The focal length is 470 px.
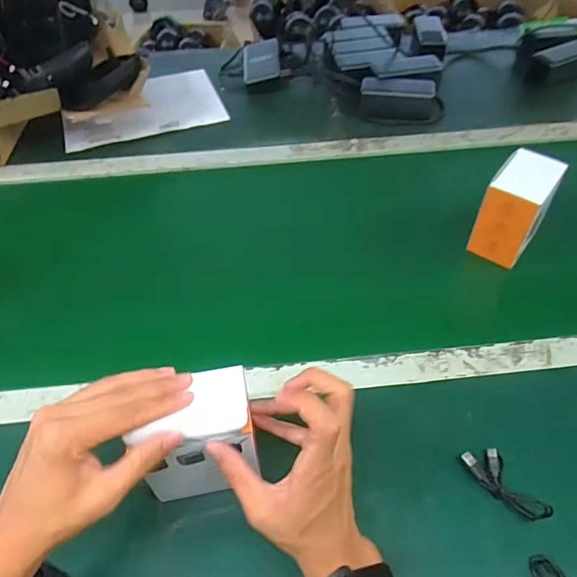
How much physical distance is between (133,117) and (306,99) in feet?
1.074

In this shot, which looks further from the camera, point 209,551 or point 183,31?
point 183,31

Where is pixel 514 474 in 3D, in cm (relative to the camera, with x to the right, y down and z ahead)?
(21.4, 17.7, 45.1)

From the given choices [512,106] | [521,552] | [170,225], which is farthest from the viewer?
[512,106]

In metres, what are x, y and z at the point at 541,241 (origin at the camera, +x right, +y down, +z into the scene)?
(0.479, -0.090, 0.898)

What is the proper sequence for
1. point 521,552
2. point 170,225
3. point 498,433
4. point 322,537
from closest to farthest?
point 322,537 < point 521,552 < point 498,433 < point 170,225

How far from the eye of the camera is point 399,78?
2.809ft

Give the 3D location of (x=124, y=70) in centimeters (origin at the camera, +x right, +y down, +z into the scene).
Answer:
(-26.6, -35.5, 77.1)

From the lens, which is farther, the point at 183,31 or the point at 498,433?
the point at 183,31

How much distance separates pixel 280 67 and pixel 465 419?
0.722m

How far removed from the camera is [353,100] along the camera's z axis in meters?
0.905

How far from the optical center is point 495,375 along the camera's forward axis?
1.719 ft

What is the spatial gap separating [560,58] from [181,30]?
1.601 meters

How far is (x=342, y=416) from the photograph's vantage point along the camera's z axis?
0.362 m

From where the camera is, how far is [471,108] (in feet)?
3.420

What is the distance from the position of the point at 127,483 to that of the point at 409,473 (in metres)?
0.256

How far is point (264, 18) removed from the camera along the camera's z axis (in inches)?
72.08

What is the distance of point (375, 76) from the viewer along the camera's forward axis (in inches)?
34.79

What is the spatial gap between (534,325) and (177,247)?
0.681 meters

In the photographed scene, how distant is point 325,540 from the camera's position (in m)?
0.357

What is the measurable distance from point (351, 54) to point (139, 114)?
42.2 cm

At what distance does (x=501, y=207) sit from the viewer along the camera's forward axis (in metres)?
0.592

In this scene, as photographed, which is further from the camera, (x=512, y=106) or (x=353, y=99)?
(x=512, y=106)
